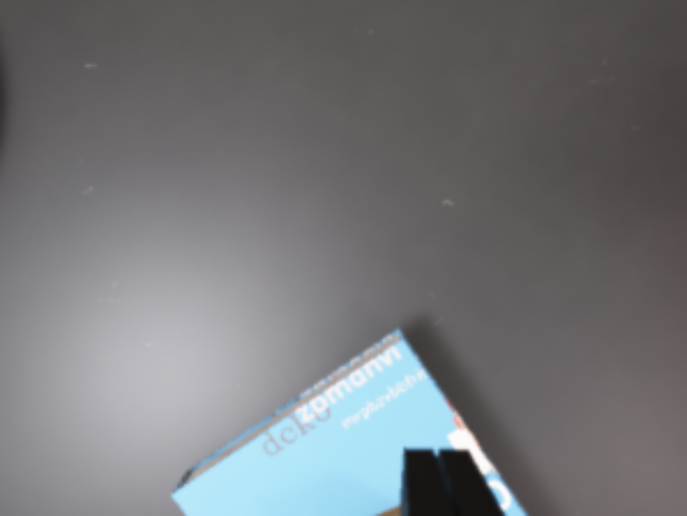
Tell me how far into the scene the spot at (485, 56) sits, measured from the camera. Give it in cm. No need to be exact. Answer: Around 31 cm
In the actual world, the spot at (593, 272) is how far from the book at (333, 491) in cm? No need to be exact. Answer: Around 16 cm
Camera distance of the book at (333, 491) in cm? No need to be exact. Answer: Around 30 cm
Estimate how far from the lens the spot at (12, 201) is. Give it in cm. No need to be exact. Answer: Around 32 cm
